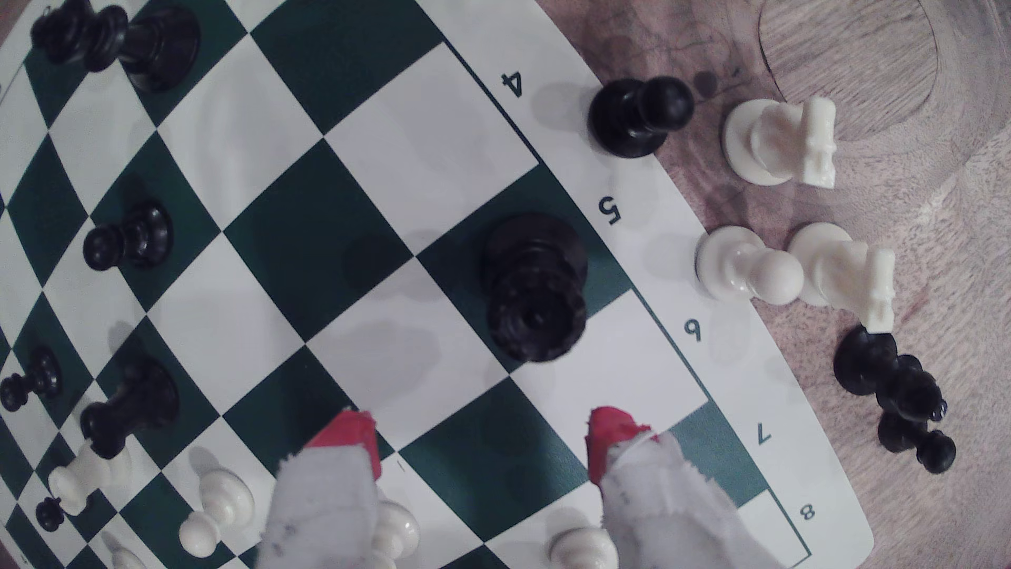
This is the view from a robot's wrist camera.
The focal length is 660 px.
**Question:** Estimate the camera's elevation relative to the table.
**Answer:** approximately 15.1 centimetres

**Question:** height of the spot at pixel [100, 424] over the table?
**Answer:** approximately 3.4 centimetres

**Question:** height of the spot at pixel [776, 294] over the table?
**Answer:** approximately 2.9 centimetres

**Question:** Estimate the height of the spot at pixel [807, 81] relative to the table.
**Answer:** approximately 0.0 centimetres

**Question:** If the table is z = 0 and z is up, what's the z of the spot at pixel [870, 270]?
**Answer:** approximately 3.4 centimetres

